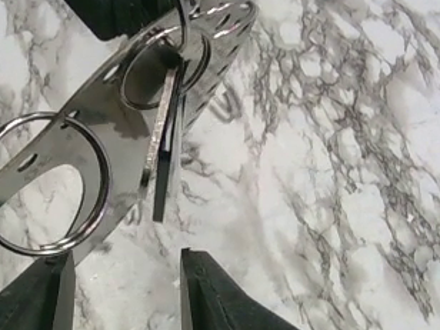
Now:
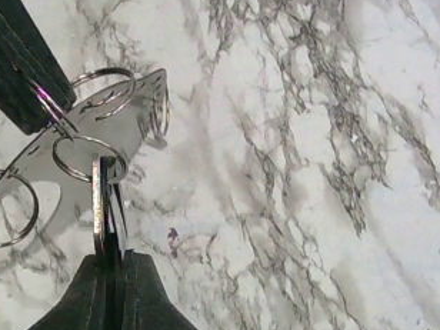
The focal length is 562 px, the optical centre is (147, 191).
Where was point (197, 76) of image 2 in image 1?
[245, 157]
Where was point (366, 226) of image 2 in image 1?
[433, 310]
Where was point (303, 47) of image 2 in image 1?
[349, 130]
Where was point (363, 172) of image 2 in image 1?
[423, 252]
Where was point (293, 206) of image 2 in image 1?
[352, 288]
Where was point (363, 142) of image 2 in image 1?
[420, 222]
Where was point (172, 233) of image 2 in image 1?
hidden
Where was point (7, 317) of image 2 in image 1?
out of view
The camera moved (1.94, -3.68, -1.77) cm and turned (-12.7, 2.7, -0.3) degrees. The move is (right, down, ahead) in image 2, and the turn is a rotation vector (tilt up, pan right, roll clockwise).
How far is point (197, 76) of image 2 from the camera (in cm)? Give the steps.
Match in image 1: (245, 157)
Lens distortion: small
Corrected for the turn = (245, 157) rotated by (12.7, -2.7, 0.3) degrees = (222, 29)
Shift in y = 29 - 76 = -47 px
Pixels from centre = 29 - 191 = -162 px
Depth = (focal length * move down - pixels from centre * move ahead) / shift = (562 * (-3.68) - (-162) * (-1.77)) / (-47) = (-2068.16 - 286.74) / (-47) = -2354.9 / (-47) = 50.1 cm
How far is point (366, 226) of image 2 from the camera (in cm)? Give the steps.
Match in image 1: (433, 310)
Lens distortion: small
Corrected for the turn = (433, 310) rotated by (12.7, -2.7, 0.3) degrees = (394, 184)
Shift in y = 184 - 226 = -42 px
Pixels from centre = 184 - 191 = -7 px
Depth = (focal length * move down - pixels from centre * move ahead) / shift = (562 * (-3.68) - (-7) * (-1.77)) / (-42) = (-2068.16 - 12.39) / (-42) = -2080.55 / (-42) = 49.5 cm
